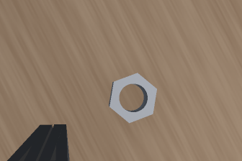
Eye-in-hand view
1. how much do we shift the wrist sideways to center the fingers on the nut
Right 3.3 centimetres.
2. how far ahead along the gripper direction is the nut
0.6 centimetres.
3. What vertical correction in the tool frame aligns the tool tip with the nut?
Up 1.4 centimetres.
